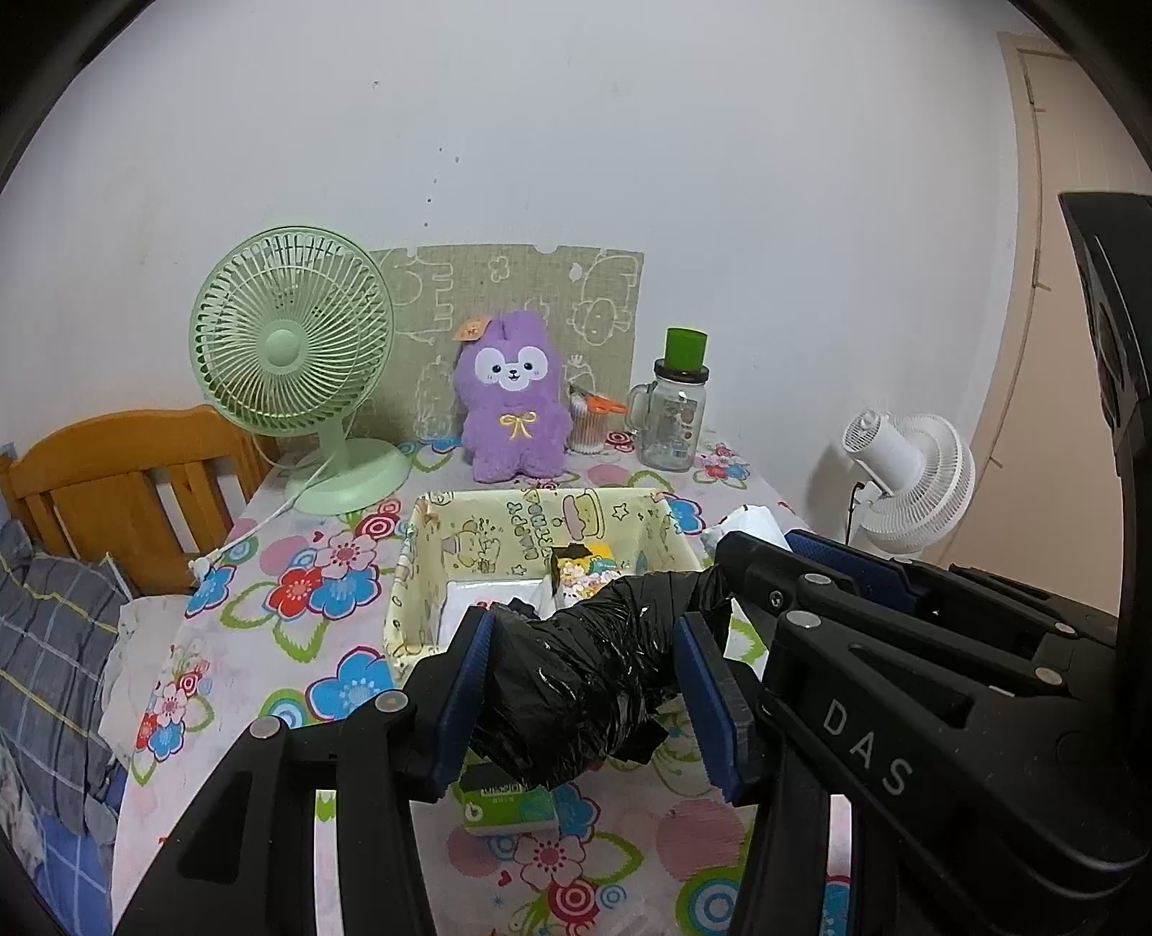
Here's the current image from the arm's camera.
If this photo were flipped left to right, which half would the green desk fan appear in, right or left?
Right.

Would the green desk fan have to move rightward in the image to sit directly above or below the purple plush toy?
Yes.

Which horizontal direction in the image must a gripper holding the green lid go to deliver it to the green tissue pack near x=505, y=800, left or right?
Left.

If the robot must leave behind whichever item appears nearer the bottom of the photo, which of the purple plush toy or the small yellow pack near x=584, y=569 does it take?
The purple plush toy.

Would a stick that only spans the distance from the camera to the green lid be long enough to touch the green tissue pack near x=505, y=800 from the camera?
Yes.

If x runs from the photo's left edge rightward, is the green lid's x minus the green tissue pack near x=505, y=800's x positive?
Yes.

